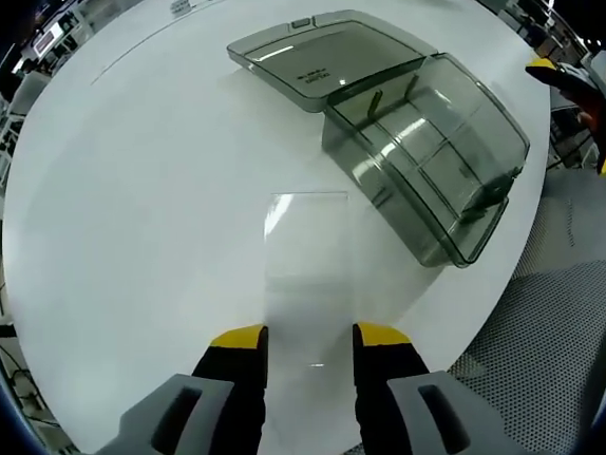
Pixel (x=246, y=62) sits 135 millimeters from the camera.
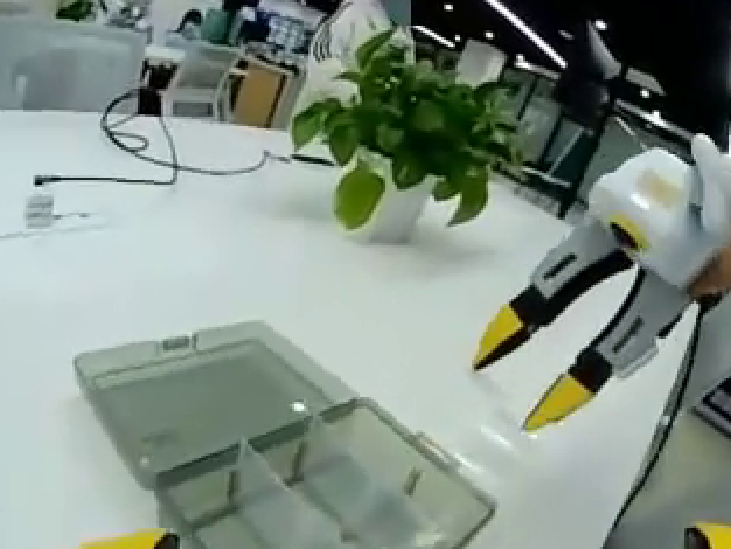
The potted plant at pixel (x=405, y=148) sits 701 millimeters from the camera.
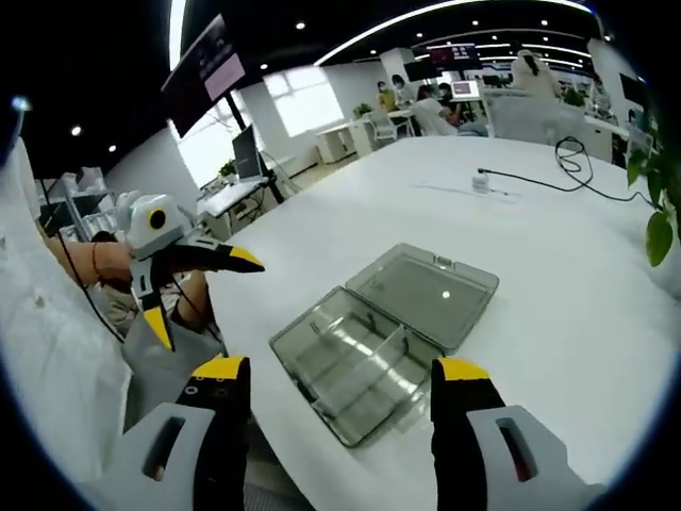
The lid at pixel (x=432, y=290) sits 256 millimeters from the camera.
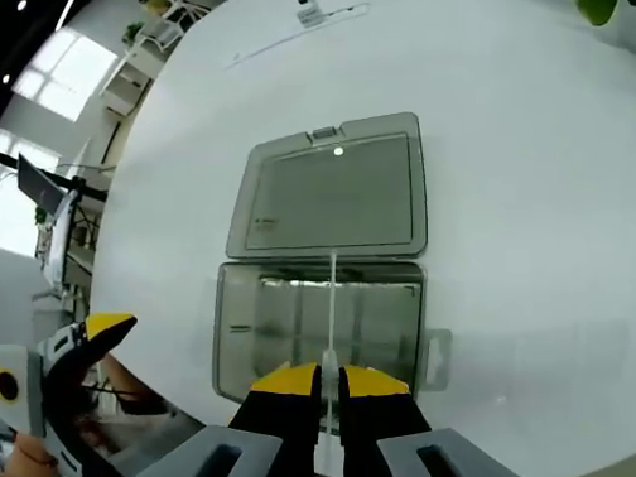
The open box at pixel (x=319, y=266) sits 188 millimeters from the camera.
